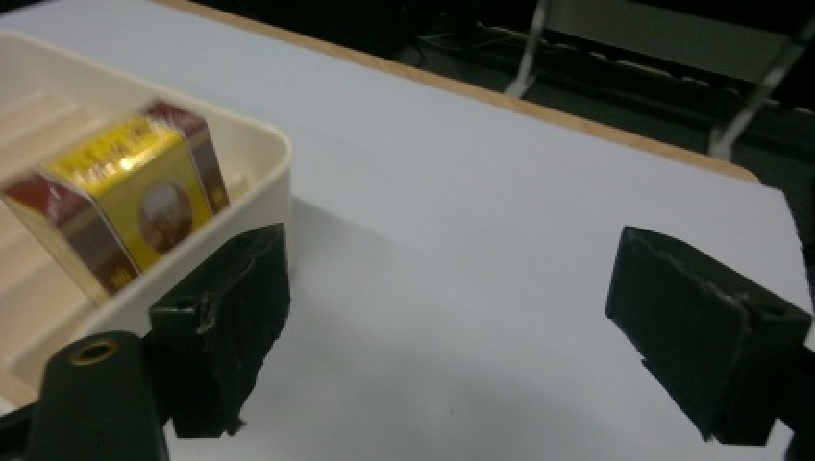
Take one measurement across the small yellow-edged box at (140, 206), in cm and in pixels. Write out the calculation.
Real size ~ 4.4 cm
Edges: (88, 140), (171, 246)
Size in the image = sqrt((171 - 88)**2 + (246 - 140)**2) = 135 px
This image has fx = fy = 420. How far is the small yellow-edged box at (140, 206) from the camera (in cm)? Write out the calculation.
Distance = focal length * real size / size in the image = 420 * 4.4 / 135 = 13.7 cm
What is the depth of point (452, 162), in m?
0.34
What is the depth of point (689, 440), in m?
0.20
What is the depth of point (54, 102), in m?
0.26
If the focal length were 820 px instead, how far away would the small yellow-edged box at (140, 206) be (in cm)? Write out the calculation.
Distance = focal length * real size / size in the image = 820 * 4.4 / 135 = 26.7 cm
